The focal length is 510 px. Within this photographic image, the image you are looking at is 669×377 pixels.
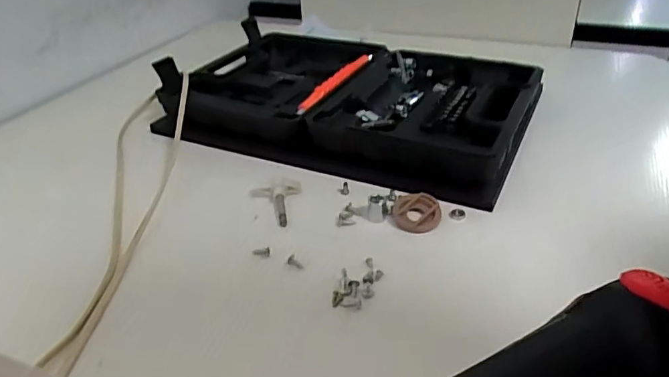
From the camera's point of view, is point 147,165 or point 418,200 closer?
point 418,200

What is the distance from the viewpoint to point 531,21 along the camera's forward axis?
0.651m

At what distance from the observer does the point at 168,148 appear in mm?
489

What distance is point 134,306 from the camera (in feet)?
1.060

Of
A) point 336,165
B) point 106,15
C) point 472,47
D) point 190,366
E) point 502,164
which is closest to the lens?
point 190,366

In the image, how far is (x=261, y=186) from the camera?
410 mm

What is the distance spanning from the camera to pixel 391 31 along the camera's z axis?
0.767 meters

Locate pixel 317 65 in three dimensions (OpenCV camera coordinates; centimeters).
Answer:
(-2.0, -14.2, 59.5)

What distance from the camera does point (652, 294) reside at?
0.437 ft

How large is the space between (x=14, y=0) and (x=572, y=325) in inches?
23.66

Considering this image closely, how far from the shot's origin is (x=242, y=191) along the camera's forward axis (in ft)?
1.406

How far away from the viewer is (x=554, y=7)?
2.118 ft

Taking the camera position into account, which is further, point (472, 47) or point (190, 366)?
point (472, 47)

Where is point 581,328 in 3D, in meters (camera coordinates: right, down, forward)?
(0.068, 0.039, 0.140)

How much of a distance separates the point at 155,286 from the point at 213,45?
0.696 m

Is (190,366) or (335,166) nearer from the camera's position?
(190,366)

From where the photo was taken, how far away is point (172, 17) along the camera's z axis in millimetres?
1028

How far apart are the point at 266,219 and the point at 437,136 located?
15.4cm

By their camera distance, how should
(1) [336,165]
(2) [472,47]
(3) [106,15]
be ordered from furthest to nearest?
(2) [472,47] → (3) [106,15] → (1) [336,165]

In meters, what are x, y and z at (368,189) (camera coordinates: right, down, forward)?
(0.028, 0.000, 0.419)

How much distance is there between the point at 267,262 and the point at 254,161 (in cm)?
13.9

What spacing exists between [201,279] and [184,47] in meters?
0.738

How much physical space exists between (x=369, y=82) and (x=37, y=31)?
375 mm
